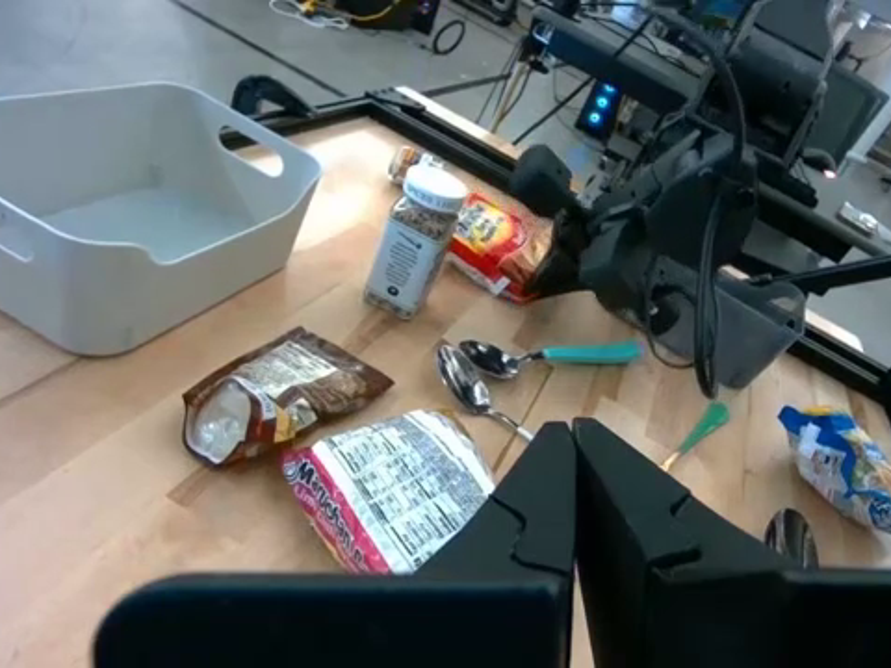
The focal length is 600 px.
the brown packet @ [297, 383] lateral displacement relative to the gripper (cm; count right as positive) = -13.7
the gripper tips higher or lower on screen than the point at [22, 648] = higher
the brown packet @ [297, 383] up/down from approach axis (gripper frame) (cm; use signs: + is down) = 8.9
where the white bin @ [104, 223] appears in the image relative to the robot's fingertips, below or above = above
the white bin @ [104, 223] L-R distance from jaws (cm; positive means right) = -29.0
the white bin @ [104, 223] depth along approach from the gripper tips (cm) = 31.2
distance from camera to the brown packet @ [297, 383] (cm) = 35.2
